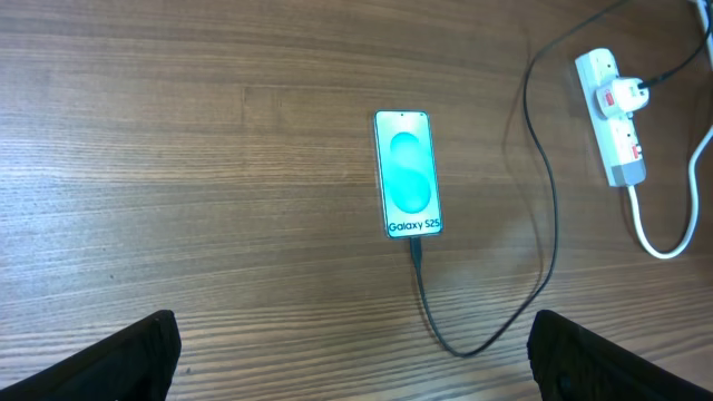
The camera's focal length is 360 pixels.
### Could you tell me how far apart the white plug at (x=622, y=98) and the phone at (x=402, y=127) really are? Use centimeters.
About 32.3 cm, straight-line.

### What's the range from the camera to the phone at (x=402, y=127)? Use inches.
Depth: 16.5 in.

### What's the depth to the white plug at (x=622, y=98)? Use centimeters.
Looks like 48.9 cm.

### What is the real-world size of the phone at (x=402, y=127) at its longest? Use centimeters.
around 14.5 cm

